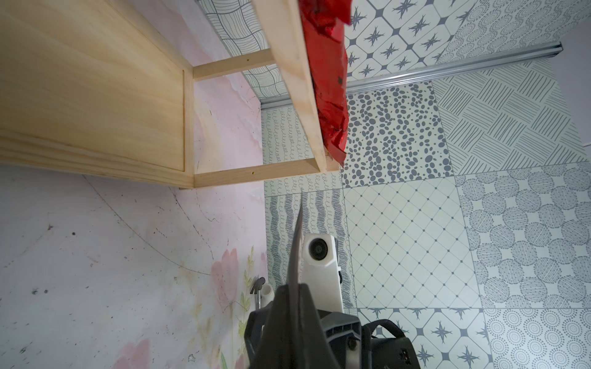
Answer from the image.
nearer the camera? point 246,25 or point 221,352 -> point 221,352
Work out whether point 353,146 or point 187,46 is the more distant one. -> point 353,146
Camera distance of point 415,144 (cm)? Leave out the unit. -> 69
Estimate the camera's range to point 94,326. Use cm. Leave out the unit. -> 18
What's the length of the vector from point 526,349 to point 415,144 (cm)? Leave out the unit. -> 58
